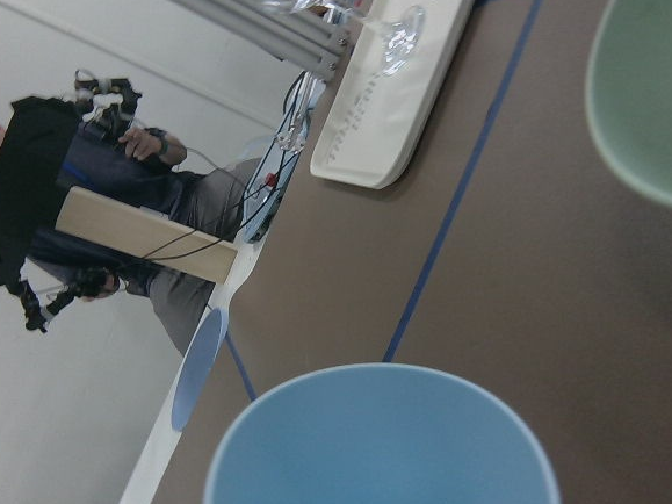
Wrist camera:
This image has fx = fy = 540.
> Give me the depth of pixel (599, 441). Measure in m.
~0.214 metres
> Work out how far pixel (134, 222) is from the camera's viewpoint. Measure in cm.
~93.9 centimetres
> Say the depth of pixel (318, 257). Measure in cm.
~55.7 centimetres
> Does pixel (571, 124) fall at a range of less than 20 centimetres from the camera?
No
